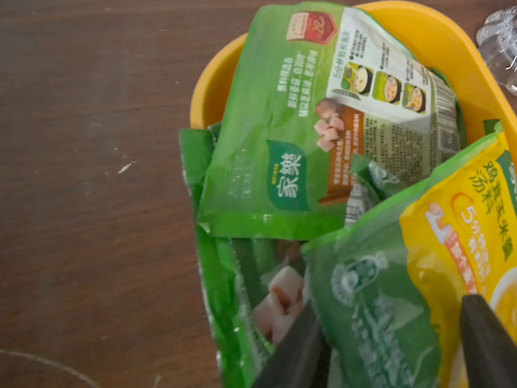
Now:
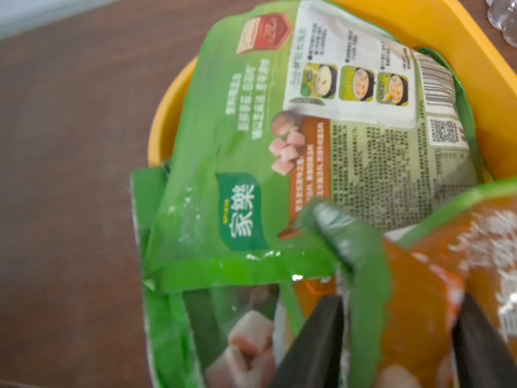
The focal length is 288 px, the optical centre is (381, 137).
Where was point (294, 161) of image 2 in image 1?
[335, 141]
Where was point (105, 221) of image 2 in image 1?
[85, 178]
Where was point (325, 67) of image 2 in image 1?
[363, 69]
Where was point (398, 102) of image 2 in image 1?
[418, 109]
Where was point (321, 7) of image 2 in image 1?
[362, 17]
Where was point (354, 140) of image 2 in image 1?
[382, 133]
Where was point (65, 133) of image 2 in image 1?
[37, 77]
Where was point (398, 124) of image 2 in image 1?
[416, 127]
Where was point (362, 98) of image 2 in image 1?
[391, 101]
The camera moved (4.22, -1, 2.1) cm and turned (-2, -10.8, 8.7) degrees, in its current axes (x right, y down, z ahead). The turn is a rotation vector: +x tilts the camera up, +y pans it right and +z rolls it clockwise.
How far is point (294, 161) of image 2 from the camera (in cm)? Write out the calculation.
In image 1: (335, 141)
Lens distortion: small
Corrected for the turn = (335, 141) rotated by (2, 10.8, -8.7) degrees = (390, 134)
Parallax in x = 390 − 294 = 96 px
Pixels from centre = 390 − 381 = 9 px
Depth = (focal length × move right − pixels from centre × move ahead) ÷ parallax = (288 × 4.22 − 9 × 2.1) ÷ 96 = (1215.36 − 18.9) ÷ 96 = 1196.46 ÷ 96 = 12.5 cm
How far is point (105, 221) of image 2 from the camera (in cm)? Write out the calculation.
In image 1: (85, 178)
Lens distortion: small, but non-square pixels can throw off triangulation
Estimated depth ≈ 19.6 cm
